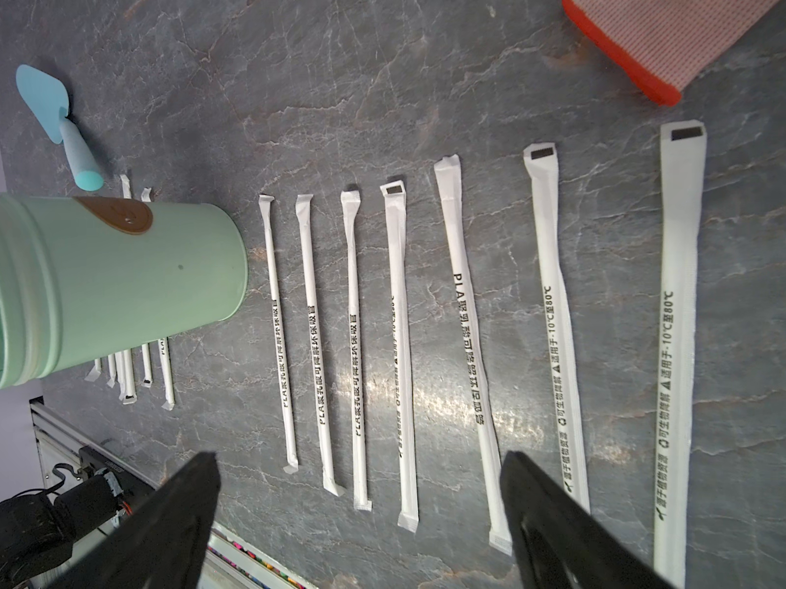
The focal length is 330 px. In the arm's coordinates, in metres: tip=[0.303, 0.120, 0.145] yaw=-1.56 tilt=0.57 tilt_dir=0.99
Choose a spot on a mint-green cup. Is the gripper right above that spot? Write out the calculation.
Mint-green cup: pixel (64, 289)
Where the gripper would land: (456, 341)
Offset right in the picture ~ -0.189 m
Offset up in the picture ~ 0.034 m
Picture right, in the arm's axes = (cos(yaw), sin(yaw)) = (cos(-1.56), sin(-1.56)) = (0.011, -1.000)
Picture up, in the arm's axes = (-sin(yaw), cos(yaw)) = (1.000, 0.011)
Move = offset right * picture right + offset up * picture up = -0.189 * (0.011, -1.000) + 0.034 * (1.000, 0.011) = (0.032, 0.189) m
Target = tip + move = (0.303, 0.120) + (0.032, 0.189) = (0.335, 0.309) m
Distance to move = sqrt(0.032**2 + 0.189**2) = 0.192 m
Lined up (within 0.02 m)? 0.192 >= 0.02, so no
